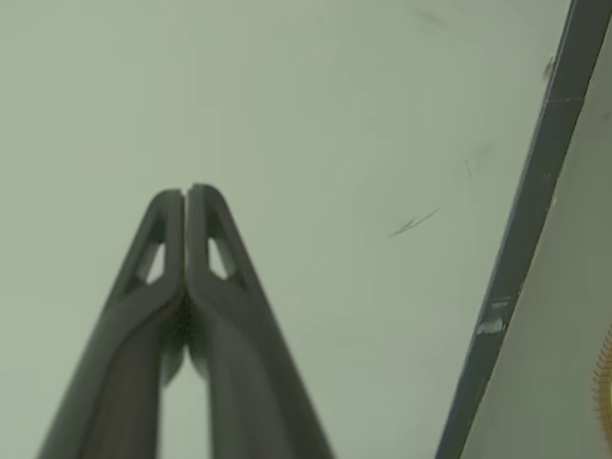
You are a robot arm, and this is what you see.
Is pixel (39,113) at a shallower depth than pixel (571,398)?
yes
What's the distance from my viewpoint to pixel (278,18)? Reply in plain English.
Pixel (278,18) sits about 53.8 centimeters away.
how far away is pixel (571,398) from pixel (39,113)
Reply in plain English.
roughly 66.0 centimeters
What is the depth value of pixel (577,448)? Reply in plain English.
Maybe 75.9 centimeters.
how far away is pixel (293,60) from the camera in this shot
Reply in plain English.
Looks like 57.0 centimeters.
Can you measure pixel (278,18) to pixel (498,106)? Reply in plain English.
Around 28.0 centimeters.
